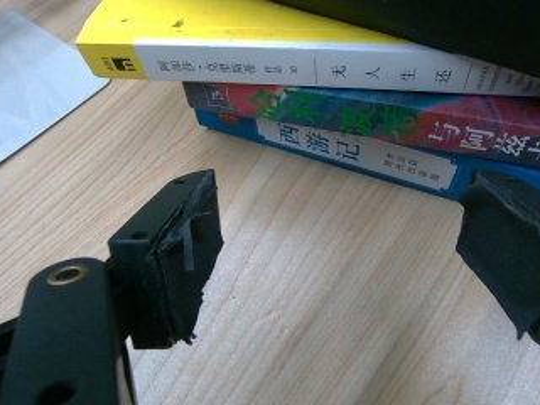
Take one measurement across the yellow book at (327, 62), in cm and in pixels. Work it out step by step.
Actual size ~ 2.1 cm
Endpoints: (326, 87), (329, 19)
Apparent size = sqrt((329 - 326)**2 + (87 - 19)**2) = 68 px
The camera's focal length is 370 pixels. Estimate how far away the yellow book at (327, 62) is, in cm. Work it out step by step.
Distance from the camera = focal length * actual size / apparent size = 370 * 2.1 / 68 = 11.4 cm
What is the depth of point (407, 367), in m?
0.12
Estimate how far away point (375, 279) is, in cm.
13.7
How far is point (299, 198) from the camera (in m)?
0.16
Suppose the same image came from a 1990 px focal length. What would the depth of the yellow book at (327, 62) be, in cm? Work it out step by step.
Distance from the camera = focal length * actual size / apparent size = 1990 * 2.1 / 68 = 61.5 cm
